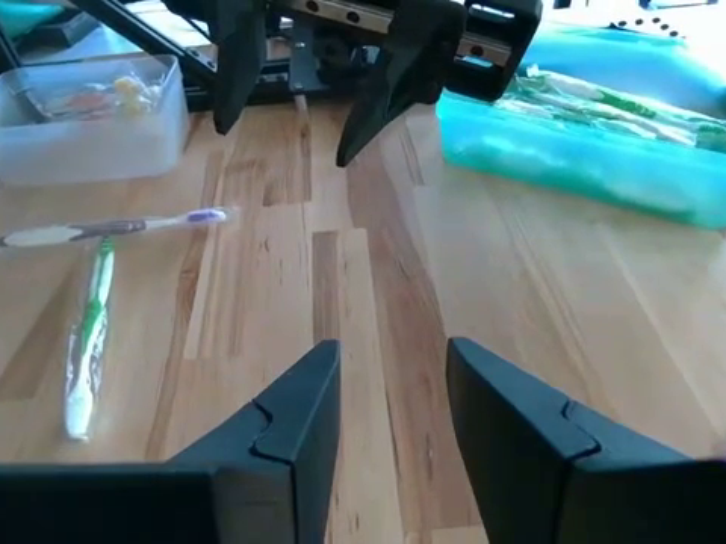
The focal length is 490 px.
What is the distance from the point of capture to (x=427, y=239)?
15.28 inches

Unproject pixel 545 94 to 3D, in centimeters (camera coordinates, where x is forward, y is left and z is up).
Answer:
(49.2, -18.2, 17.8)

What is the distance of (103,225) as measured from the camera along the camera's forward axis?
41.9 centimetres

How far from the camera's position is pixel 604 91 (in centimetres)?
47.6

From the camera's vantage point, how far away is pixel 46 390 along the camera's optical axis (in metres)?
0.31

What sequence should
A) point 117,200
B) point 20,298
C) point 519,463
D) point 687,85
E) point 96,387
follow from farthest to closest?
point 687,85
point 117,200
point 20,298
point 96,387
point 519,463

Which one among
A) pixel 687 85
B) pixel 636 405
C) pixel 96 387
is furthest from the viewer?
pixel 687 85

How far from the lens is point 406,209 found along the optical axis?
41.5 cm

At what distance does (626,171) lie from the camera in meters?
0.37

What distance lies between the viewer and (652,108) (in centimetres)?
45.8

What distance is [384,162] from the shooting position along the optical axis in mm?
461

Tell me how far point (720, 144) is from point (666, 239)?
125 mm

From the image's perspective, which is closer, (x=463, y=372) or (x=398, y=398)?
(x=463, y=372)

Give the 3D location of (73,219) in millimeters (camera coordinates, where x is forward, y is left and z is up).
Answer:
(431, 258, 46)

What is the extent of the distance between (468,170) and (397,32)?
250 mm

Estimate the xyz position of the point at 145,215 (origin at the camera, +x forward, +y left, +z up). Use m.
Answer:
(0.429, 0.191, 0.050)

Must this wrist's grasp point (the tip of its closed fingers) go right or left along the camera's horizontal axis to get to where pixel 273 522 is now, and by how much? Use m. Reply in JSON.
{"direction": "left", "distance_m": 0.018}

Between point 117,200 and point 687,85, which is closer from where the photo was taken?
point 117,200

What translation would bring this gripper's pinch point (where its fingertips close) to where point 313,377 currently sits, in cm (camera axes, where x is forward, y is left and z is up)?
(-2.5, 1.7, 0.1)

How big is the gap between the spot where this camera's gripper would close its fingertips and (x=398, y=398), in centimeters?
19.7

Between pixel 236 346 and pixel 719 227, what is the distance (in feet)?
1.20

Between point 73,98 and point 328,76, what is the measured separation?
257mm

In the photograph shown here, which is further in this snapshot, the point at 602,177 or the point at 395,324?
the point at 602,177

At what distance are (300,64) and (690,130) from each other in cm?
39.2

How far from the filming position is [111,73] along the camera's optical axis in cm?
49.0

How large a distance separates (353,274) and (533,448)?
0.30m

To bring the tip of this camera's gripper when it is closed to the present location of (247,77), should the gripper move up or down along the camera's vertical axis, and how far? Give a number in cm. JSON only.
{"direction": "up", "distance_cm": 10.6}
